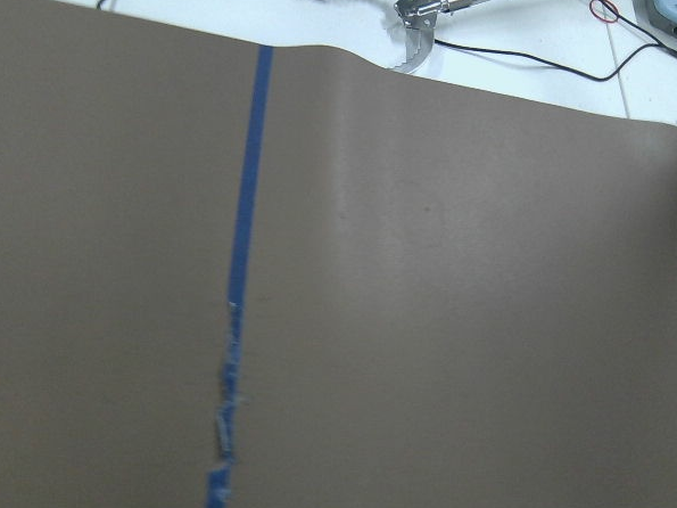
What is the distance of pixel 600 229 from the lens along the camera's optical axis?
38.5 centimetres

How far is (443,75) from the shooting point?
0.56 m

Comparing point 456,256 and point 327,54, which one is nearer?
point 456,256

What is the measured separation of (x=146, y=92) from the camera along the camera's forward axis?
350 millimetres

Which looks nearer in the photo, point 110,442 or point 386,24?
point 110,442

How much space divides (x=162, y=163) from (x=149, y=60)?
8.2 centimetres

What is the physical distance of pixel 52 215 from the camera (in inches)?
12.01

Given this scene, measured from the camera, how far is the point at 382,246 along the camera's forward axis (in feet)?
1.12

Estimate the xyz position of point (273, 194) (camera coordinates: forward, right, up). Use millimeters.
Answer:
(340, -42, 38)

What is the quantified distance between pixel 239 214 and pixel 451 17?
40.9 cm

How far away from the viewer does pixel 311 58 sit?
1.277 ft

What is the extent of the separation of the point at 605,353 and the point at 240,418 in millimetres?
235

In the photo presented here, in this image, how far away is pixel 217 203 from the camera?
1.082 ft

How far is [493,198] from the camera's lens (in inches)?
14.83

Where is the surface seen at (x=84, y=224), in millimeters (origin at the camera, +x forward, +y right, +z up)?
(307, -147, 17)

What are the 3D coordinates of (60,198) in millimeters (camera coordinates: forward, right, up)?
(310, -163, 32)

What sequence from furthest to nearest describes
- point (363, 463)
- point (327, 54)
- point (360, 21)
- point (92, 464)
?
point (360, 21) > point (327, 54) > point (363, 463) > point (92, 464)

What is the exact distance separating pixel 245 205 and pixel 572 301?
0.23 meters

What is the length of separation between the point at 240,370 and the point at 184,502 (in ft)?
0.23

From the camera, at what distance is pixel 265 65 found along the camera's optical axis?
380mm

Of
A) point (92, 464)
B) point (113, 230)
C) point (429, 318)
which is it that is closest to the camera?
point (92, 464)

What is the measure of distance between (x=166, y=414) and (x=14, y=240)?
0.426ft

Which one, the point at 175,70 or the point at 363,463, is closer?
the point at 363,463
